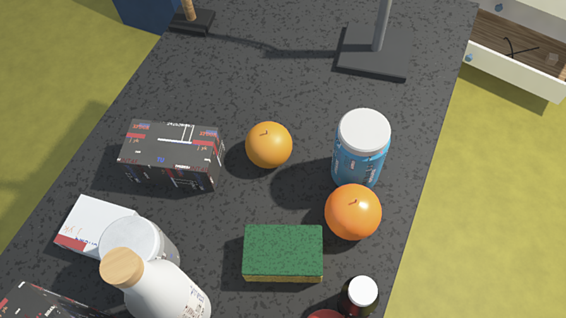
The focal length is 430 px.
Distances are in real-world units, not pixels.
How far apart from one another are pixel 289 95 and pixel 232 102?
0.09 metres

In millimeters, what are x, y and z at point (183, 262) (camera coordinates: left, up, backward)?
(132, -138, -576)

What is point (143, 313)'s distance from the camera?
40.2 centimetres

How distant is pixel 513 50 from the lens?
166.9 cm

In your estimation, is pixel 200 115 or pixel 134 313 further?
pixel 200 115

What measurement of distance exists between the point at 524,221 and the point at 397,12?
103.7cm

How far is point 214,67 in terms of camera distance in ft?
2.40

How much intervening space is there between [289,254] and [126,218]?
19.8 cm

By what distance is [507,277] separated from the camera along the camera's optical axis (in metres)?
1.38

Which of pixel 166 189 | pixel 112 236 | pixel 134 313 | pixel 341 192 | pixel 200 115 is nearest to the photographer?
pixel 134 313

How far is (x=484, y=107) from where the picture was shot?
1.69 metres

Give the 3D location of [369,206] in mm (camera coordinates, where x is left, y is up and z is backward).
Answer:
(-107, -58, -535)

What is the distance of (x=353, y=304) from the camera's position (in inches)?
18.42

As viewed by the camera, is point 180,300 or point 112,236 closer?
point 180,300

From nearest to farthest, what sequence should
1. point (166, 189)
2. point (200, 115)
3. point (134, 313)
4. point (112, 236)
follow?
1. point (134, 313)
2. point (112, 236)
3. point (166, 189)
4. point (200, 115)

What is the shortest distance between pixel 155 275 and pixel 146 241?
0.375ft

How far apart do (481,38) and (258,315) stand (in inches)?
61.67

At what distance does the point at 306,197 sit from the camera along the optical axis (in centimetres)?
61.3

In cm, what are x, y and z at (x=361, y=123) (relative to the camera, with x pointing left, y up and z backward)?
(-9.5, 4.3, -52.5)

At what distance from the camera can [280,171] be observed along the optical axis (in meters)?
0.64

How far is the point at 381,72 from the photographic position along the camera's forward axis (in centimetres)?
69.4

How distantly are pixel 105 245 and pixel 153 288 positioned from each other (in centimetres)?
13.7

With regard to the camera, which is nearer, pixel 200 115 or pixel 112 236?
pixel 112 236
